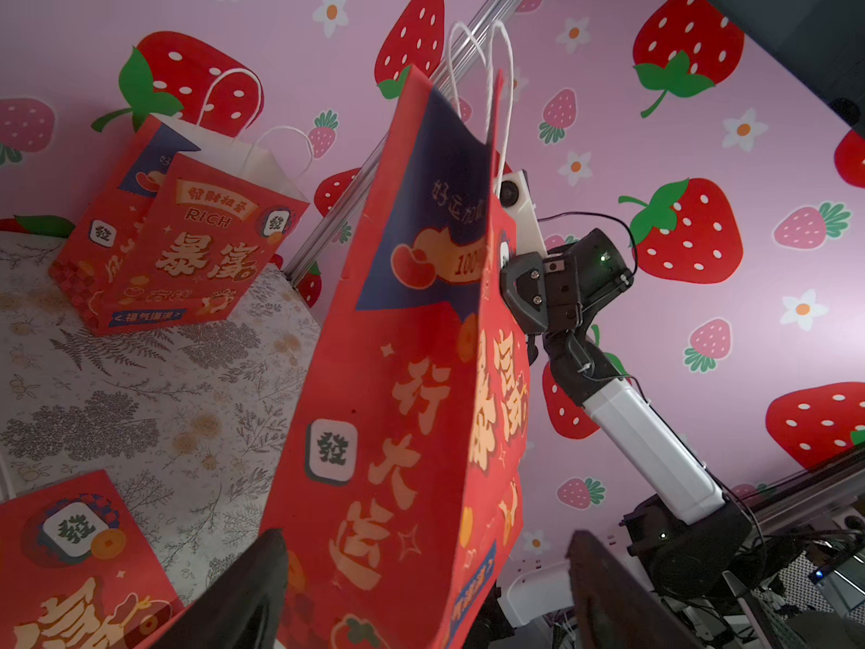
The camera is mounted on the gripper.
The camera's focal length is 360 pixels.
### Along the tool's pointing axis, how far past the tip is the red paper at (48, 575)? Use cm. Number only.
13

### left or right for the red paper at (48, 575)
left

